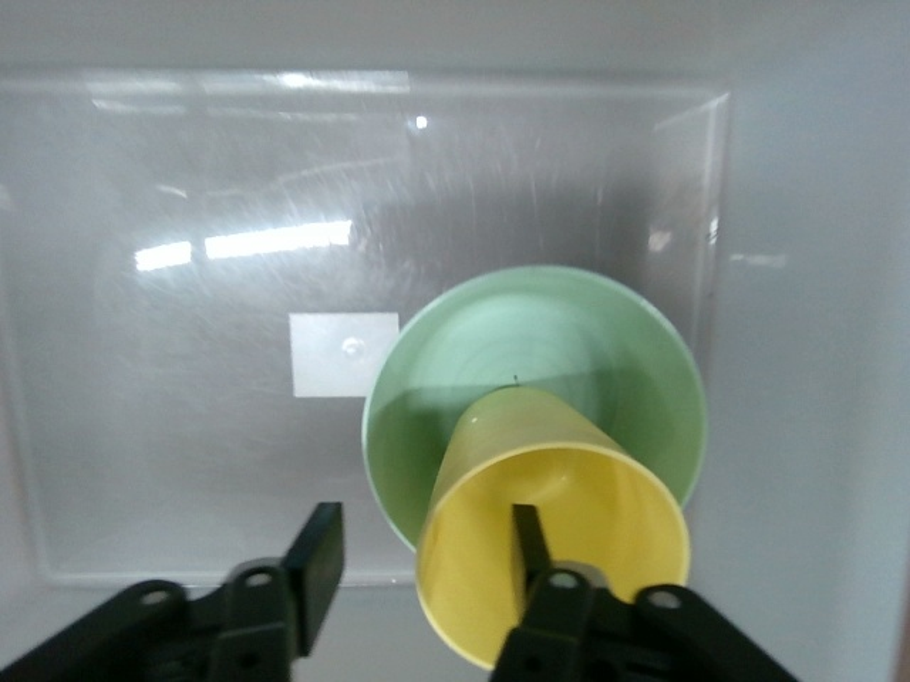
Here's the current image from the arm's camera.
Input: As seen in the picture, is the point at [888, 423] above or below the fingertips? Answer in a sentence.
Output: The point at [888, 423] appears above the fingertips in the picture.
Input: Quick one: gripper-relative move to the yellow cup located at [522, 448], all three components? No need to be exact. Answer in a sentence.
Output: Shift 3 centimeters to the right, 4 centimeters up and 1 centimeter back.
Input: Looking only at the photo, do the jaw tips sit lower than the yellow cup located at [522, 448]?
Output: Yes.
